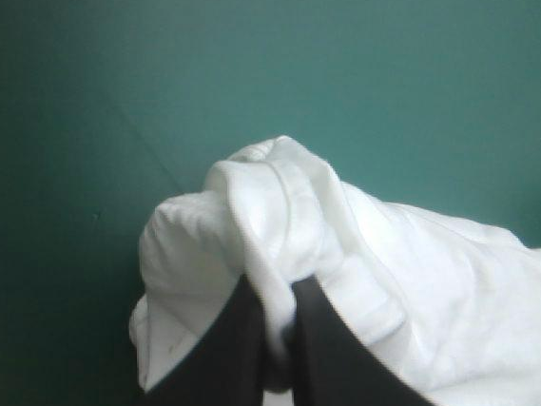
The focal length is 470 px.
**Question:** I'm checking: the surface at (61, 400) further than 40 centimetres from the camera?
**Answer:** no

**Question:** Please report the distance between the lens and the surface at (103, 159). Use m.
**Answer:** I'd say 0.209 metres.

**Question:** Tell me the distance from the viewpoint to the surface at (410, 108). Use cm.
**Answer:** Maybe 25.9 centimetres.

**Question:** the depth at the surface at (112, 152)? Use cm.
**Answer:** Looks like 21.0 centimetres.

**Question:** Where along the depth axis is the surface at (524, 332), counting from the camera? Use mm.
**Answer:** The depth is 229 millimetres.

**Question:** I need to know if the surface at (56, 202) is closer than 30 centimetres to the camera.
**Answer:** yes

